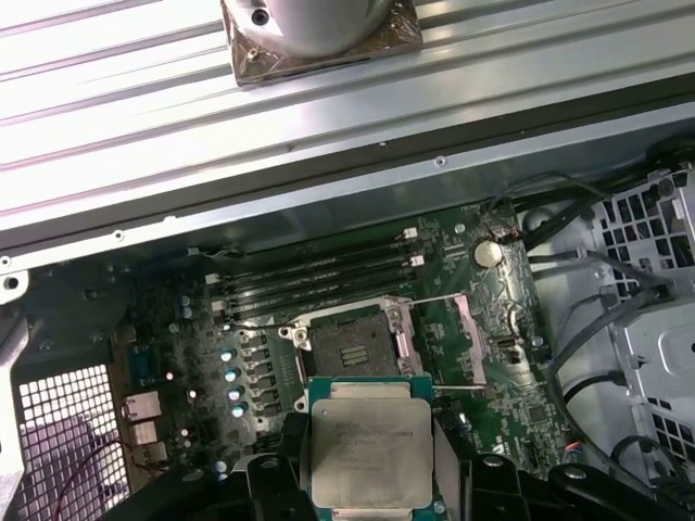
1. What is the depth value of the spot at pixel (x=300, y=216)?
25.0 centimetres
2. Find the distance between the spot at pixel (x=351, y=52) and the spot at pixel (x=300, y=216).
18.1 centimetres
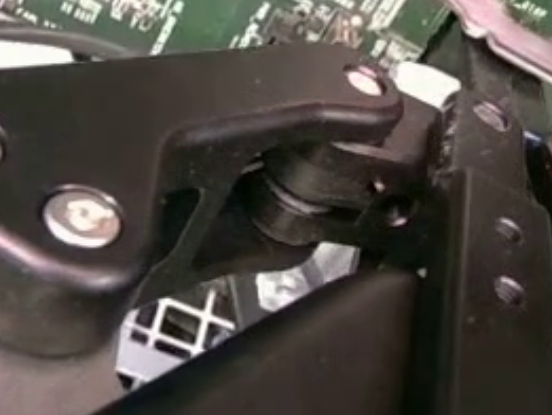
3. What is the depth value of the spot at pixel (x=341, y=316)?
8.0 centimetres
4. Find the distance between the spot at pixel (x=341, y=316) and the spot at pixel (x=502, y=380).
1.7 centimetres
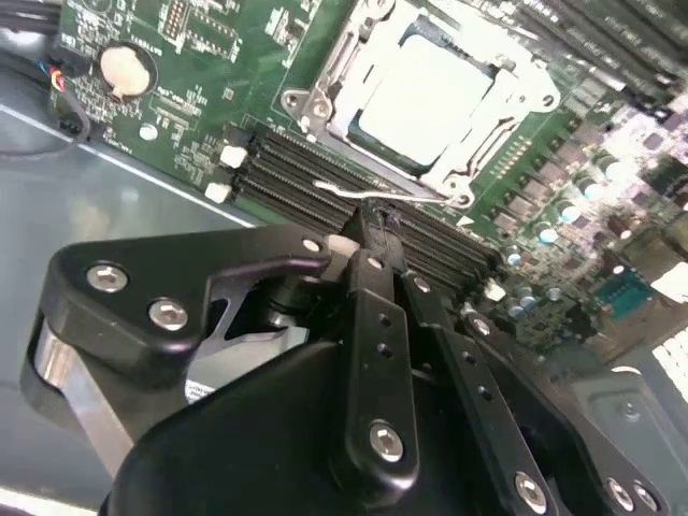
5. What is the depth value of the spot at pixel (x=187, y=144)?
19.9 centimetres
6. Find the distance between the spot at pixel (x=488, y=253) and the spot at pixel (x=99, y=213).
18.7 centimetres
